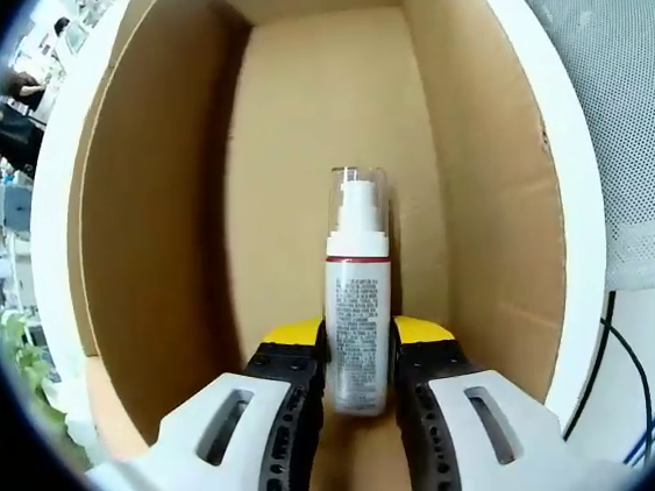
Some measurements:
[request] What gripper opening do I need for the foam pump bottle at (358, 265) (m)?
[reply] around 0.028 meters
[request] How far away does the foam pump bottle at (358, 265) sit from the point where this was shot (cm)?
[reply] around 10.4 centimeters
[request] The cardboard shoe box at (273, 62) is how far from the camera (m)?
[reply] around 0.144 meters
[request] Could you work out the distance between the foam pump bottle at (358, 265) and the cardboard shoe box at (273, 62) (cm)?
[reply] around 14.9 centimeters
